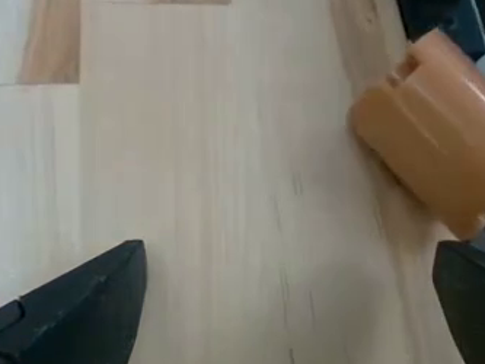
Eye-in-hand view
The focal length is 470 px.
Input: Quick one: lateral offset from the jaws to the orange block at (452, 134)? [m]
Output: right: 0.037 m
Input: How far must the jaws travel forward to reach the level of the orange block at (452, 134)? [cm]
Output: about 1.4 cm
